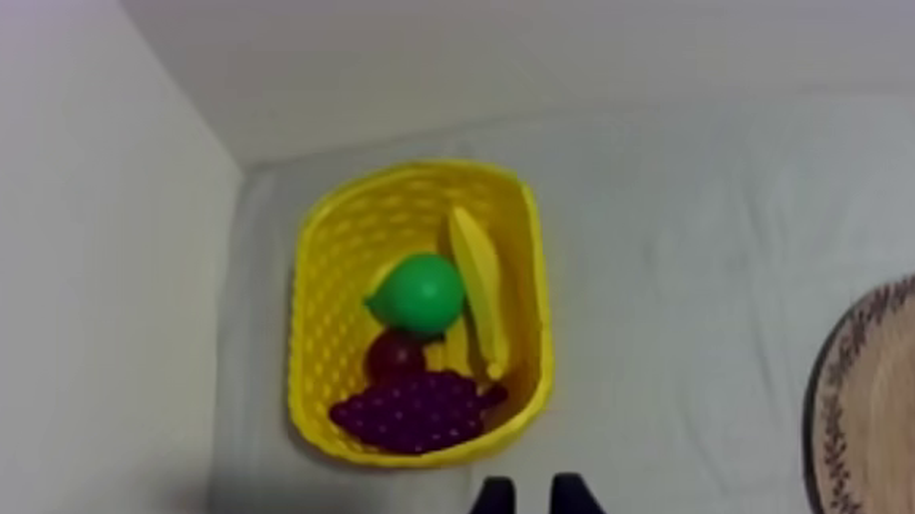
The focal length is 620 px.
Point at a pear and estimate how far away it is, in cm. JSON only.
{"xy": [417, 295], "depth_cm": 48.9}
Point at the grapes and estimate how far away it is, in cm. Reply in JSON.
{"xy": [417, 412], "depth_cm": 45.0}
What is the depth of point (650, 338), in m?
0.520
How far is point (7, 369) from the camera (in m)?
0.301
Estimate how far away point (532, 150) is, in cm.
61.3
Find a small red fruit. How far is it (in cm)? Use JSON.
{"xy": [398, 354], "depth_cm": 49.2}
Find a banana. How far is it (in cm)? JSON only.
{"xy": [481, 295], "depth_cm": 50.0}
